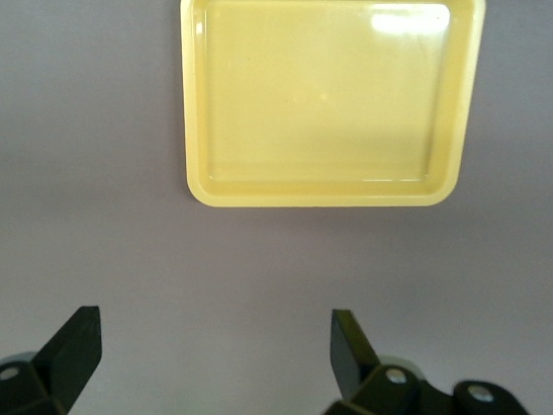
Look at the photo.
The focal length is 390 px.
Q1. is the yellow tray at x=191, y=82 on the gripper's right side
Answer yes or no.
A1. no

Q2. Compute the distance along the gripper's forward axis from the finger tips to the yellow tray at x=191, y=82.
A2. 0.296 m

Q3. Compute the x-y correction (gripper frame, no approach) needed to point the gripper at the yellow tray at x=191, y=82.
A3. 0.047 m to the left and 0.129 m up

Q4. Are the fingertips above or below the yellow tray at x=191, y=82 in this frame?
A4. below

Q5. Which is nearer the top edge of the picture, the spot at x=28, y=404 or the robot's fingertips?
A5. the robot's fingertips

